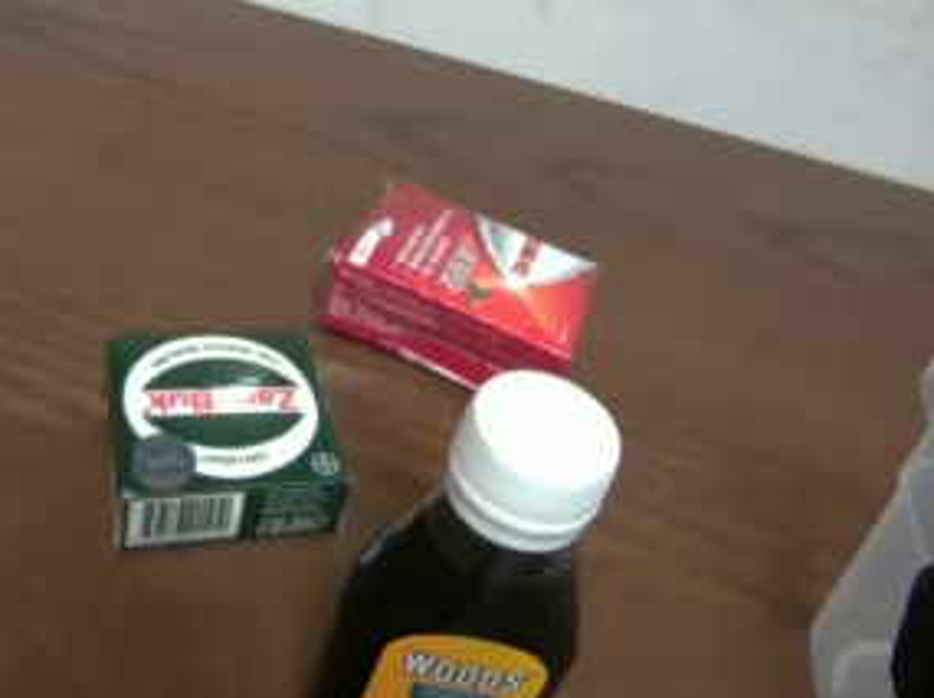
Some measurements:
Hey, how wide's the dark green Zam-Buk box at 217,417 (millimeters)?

61

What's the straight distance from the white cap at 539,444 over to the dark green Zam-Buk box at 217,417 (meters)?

0.129

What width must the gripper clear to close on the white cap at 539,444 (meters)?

0.028

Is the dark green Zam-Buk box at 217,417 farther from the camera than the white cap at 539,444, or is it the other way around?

dark green Zam-Buk box

